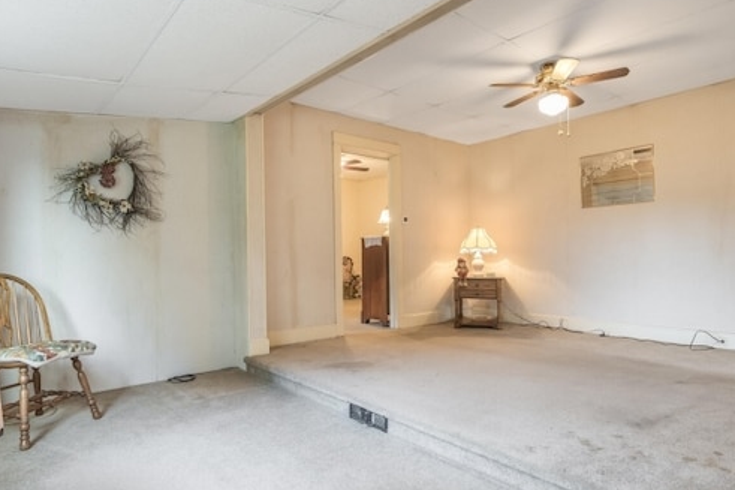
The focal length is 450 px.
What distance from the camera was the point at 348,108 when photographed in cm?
484

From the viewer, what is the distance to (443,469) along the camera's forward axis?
230 centimetres

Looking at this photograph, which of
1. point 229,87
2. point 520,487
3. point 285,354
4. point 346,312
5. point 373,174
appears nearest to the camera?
point 520,487

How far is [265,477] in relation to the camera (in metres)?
2.25

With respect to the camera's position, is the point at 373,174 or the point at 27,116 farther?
the point at 373,174

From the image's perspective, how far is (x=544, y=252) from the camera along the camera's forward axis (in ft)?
18.4

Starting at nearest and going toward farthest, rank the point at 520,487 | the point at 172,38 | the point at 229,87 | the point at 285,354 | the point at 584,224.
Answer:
the point at 520,487 → the point at 172,38 → the point at 229,87 → the point at 285,354 → the point at 584,224

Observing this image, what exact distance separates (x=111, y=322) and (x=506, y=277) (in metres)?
4.57

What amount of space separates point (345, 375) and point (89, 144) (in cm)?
281

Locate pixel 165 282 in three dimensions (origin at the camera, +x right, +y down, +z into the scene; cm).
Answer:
(-180, 33, 404)

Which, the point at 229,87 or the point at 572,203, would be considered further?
the point at 572,203

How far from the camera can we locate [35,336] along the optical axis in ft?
11.4

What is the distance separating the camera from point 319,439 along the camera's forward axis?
2.69 metres

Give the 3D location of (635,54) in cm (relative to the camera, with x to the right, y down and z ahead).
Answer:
(211, -150, 360)

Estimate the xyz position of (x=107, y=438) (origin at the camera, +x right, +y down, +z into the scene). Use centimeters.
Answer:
(-159, 118, 275)

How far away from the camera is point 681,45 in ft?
11.4

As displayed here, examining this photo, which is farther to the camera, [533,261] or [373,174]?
[373,174]

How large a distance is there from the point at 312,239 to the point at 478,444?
3.00m

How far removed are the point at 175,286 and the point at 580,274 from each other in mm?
4355

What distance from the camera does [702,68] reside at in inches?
154

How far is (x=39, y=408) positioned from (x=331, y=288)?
2687mm

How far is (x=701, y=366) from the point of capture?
142 inches

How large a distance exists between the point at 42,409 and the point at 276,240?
7.48ft
